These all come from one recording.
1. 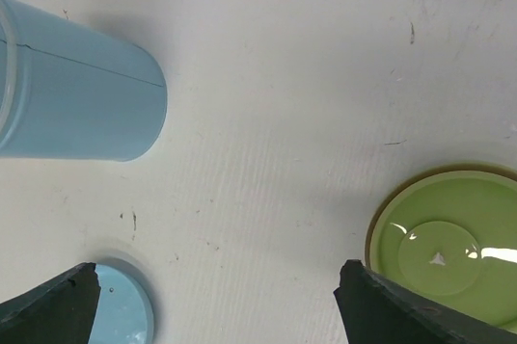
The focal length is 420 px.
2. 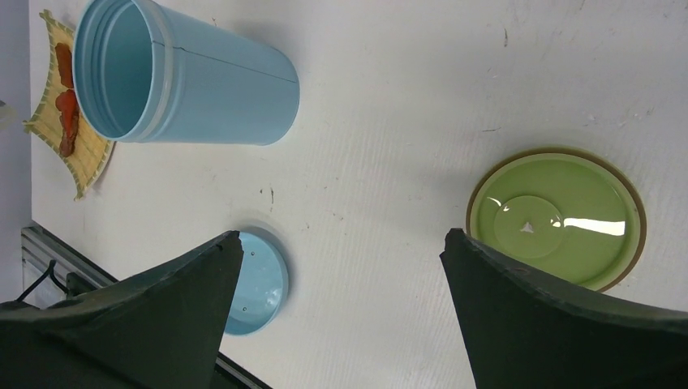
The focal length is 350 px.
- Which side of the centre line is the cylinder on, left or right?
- left
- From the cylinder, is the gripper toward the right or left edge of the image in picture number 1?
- right
